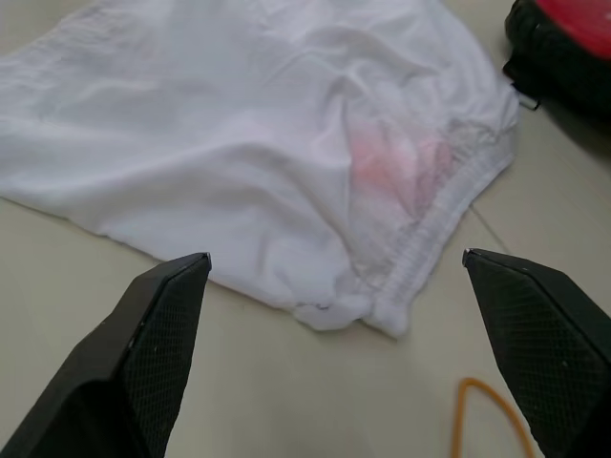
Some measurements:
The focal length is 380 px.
Give me the depth of the point at x=127, y=257. Answer: 9.3 inches
The point at x=482, y=255: more than 2 inches from the lens or not? Answer: Yes
Quick one: depth of the point at x=48, y=108? Answer: 11.0 inches
